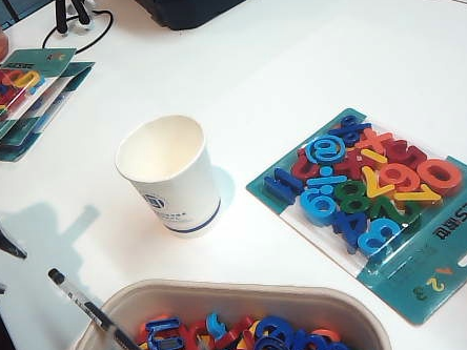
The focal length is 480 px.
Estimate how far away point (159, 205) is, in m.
0.366
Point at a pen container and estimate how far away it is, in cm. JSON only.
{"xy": [308, 308], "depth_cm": 29.0}
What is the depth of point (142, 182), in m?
0.343
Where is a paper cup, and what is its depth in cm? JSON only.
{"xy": [161, 158], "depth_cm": 40.5}
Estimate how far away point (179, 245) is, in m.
0.402
